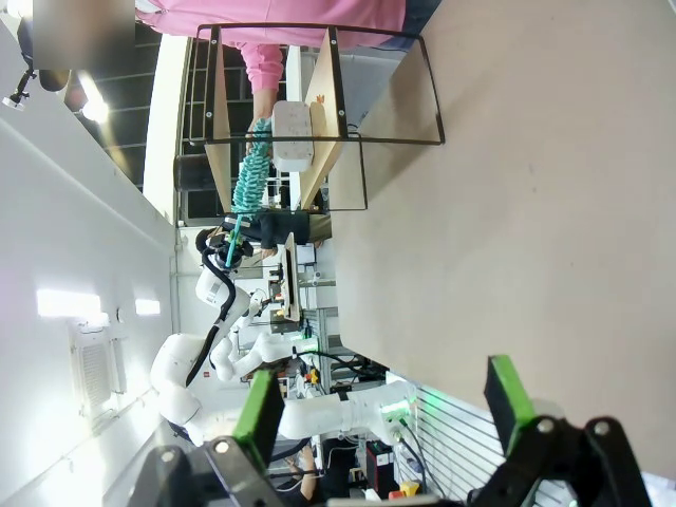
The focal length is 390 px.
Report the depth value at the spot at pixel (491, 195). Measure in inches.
That's 17.6 in.

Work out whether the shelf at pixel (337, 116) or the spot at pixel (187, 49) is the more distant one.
The spot at pixel (187, 49), I'd say.

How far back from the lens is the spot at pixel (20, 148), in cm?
Depth: 177.7 cm.

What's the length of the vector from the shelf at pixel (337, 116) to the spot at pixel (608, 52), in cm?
I get 34.4 cm.

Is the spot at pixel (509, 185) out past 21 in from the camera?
No.

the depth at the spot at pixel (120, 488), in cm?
Roughly 270.1 cm.

